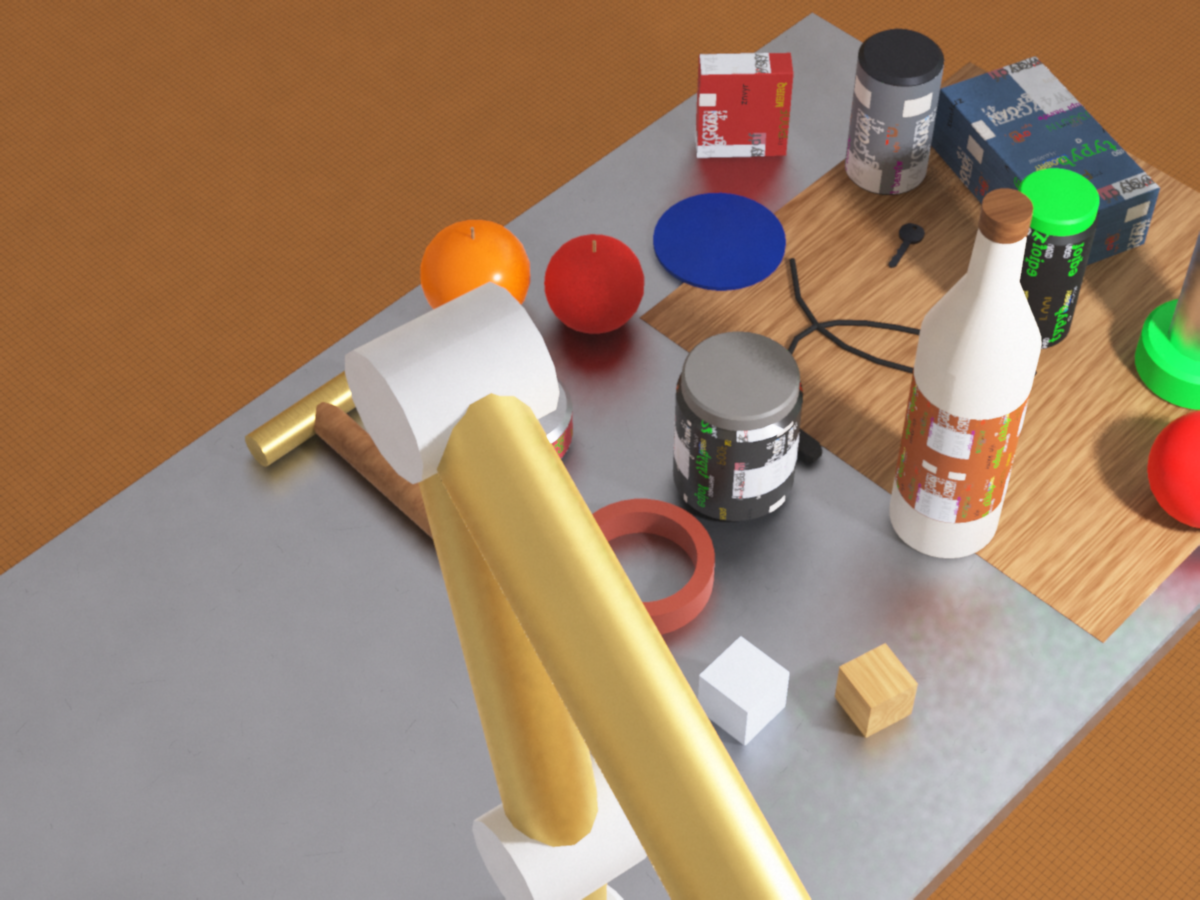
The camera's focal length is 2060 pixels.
The jar at pixel (737, 426) has a depth from the camera of 1.37 m.
Of the two, the box at pixel (1039, 134) and the bottle at pixel (968, 393), the one nearest the camera is the bottle.
From where the picture was taken, the key at pixel (908, 238) is about 1.62 m away.
The estimated depth of pixel (129, 450) from the camera is 2.59 m.
From the lens, pixel (930, 470) is about 1.36 m away.
